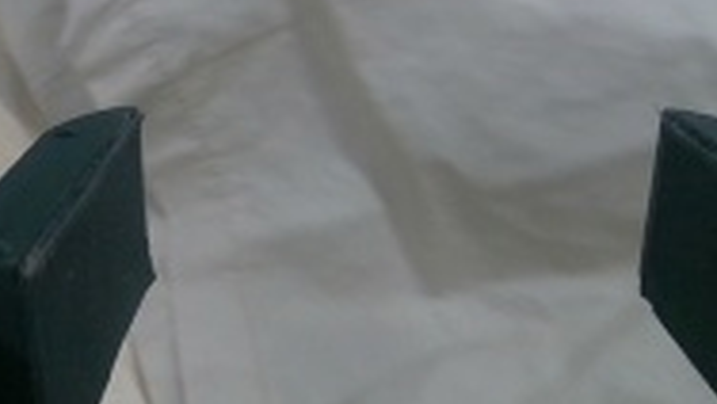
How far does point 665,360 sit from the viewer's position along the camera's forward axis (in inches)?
7.55

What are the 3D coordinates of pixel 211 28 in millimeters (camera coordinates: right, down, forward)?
(-35, -41, 191)

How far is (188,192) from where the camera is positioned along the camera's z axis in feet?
0.68

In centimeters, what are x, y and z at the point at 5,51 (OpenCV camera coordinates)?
(-10.1, -4.3, 23.0)

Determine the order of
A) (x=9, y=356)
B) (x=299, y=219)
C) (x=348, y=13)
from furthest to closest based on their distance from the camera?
(x=299, y=219) > (x=348, y=13) > (x=9, y=356)

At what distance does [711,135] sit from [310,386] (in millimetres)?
111

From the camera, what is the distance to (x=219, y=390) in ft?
0.59

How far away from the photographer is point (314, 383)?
0.18 m

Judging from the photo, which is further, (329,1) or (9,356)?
(329,1)

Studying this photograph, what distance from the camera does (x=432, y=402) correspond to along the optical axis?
0.18 meters

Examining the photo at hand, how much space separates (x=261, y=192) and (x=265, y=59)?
0.04 meters

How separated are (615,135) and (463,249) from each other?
0.155 feet

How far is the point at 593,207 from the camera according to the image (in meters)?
0.18

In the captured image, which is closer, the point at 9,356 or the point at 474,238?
the point at 9,356

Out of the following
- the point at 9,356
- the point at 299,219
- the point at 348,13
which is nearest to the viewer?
the point at 9,356

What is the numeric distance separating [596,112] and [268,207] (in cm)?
8.2

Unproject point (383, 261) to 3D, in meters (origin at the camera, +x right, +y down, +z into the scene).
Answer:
(0.006, 0.014, 0.202)

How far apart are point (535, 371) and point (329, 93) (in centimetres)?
7.7

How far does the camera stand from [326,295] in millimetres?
195

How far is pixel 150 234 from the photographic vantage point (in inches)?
7.86

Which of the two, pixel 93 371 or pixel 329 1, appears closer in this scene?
pixel 93 371

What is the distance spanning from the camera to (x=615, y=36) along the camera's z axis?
17.0cm
